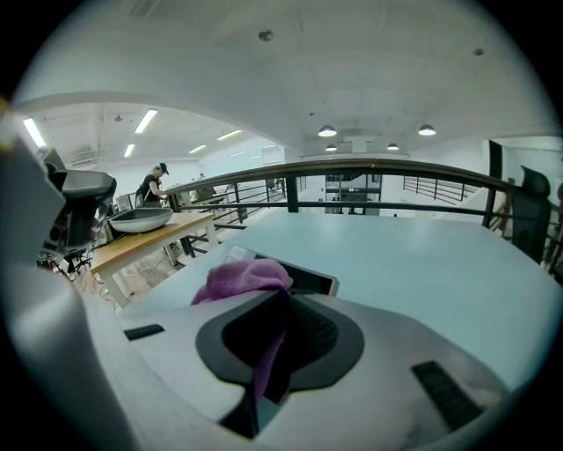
From where the camera is, is the spot at [281, 219] the more distant one compared to the spot at [288, 106]? Answer: No
Tell me the distance from the camera to the spot at [308, 242]. Give it in m. Answer: 0.39 metres
How much larger is the depth of the spot at [393, 181] than that of the spot at [240, 215] in m? Answer: 2.27 metres
Please identify which of the spot at [366, 168] and the spot at [322, 142] is nearest the camera. Answer: The spot at [366, 168]
